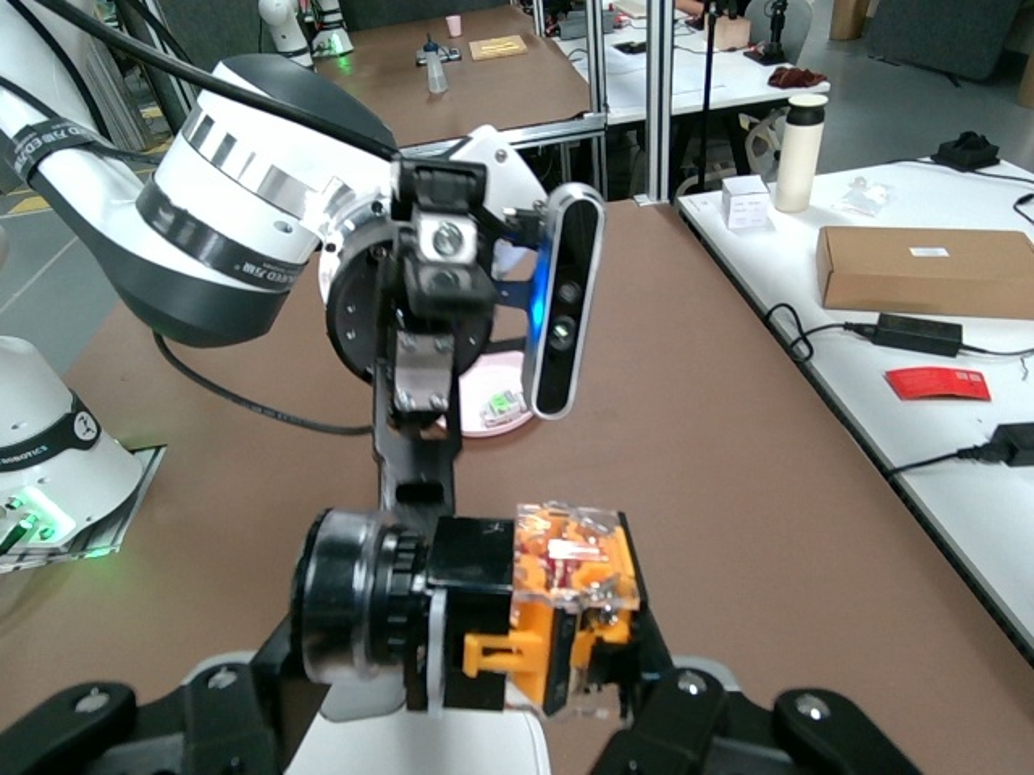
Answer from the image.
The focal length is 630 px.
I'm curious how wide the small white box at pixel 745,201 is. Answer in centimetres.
8.7 cm.
